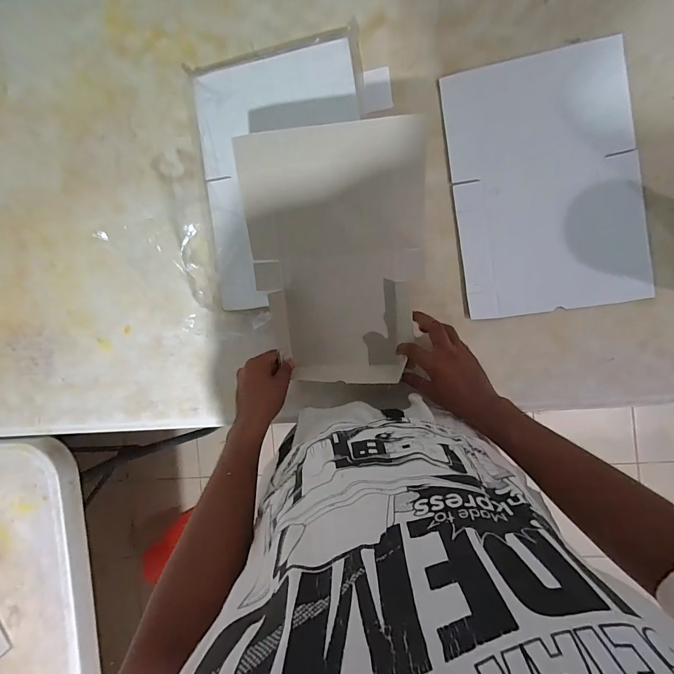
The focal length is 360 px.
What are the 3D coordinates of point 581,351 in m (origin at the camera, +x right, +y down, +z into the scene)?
(0.336, 0.020, 0.494)

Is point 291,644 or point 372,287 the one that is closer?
point 291,644

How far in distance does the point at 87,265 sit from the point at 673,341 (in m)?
0.889

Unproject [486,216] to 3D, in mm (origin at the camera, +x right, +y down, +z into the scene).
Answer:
(213, -171, 512)

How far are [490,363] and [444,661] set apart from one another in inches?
16.53

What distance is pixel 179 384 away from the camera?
594 millimetres

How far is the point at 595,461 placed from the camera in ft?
1.205

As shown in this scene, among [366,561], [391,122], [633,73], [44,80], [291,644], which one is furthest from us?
[44,80]

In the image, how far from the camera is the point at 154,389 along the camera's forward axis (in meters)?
0.600

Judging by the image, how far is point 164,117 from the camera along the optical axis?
582 millimetres

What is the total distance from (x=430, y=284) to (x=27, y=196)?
69.3 cm

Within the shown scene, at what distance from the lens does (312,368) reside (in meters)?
0.545

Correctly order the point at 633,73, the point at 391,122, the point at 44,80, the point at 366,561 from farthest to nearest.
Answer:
the point at 44,80 > the point at 633,73 > the point at 391,122 > the point at 366,561

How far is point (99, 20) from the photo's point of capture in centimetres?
57.6

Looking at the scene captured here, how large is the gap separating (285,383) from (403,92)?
457mm

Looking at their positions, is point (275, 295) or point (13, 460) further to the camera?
point (13, 460)

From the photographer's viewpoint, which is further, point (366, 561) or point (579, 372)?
point (579, 372)

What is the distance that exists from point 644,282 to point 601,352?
108mm

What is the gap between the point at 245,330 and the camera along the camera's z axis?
0.553m

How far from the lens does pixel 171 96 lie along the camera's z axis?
0.579m

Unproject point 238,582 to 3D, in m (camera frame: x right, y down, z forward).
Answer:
(-0.075, 0.188, 0.275)

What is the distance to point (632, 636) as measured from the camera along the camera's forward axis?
0.491ft

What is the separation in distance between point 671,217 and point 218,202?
631mm
